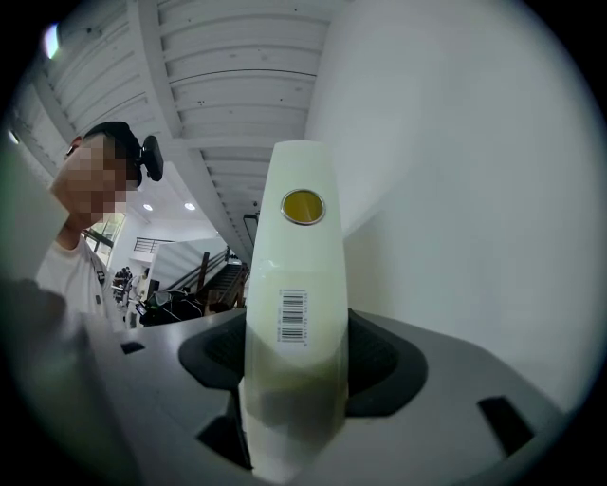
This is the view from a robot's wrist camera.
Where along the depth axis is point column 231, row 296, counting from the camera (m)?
3.192
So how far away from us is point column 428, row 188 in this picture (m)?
0.102
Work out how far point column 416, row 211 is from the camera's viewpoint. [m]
0.117
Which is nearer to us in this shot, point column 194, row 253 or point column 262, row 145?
point column 262, row 145
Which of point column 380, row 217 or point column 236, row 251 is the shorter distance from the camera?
point column 380, row 217
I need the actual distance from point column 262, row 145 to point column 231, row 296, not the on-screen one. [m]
3.344
